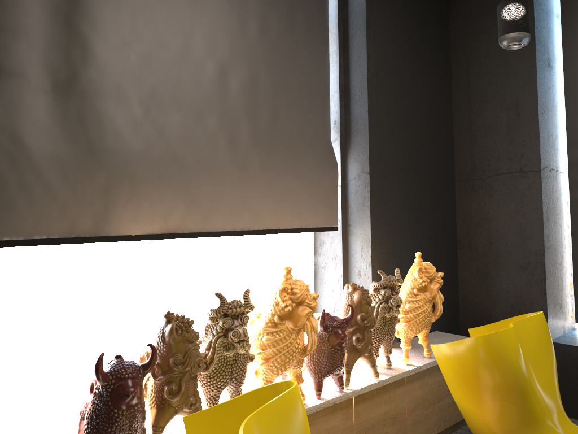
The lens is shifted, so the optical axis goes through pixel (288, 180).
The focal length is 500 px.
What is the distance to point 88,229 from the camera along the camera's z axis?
2.33 m

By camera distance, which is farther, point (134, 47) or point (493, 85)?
point (493, 85)

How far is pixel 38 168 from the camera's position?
7.16 ft

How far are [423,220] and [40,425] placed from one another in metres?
2.76

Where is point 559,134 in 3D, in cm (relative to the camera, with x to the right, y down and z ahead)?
(211, -36, 389)

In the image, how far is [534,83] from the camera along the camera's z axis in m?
3.67

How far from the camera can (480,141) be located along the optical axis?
3.96m

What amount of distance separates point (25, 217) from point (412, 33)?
2967 millimetres

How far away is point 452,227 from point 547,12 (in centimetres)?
182

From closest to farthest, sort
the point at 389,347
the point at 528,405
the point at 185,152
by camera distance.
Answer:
the point at 528,405
the point at 185,152
the point at 389,347

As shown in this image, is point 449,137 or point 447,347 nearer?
point 447,347

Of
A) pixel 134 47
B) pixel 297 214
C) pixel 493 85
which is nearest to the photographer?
pixel 134 47

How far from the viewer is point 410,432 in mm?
2877

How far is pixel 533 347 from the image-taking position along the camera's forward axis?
8.23 ft

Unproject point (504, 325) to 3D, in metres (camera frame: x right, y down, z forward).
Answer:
(1.22, 0.82, 2.82)

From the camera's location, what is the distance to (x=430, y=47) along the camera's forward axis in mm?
3982

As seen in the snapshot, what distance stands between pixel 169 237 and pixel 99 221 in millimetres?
376

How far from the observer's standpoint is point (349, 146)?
352 centimetres

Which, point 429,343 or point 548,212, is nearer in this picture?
point 429,343

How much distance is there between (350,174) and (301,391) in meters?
1.60

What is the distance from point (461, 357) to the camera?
2369mm

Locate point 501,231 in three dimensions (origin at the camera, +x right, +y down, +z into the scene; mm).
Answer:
(1624, 391, 3814)

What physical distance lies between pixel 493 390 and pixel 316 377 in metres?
0.81
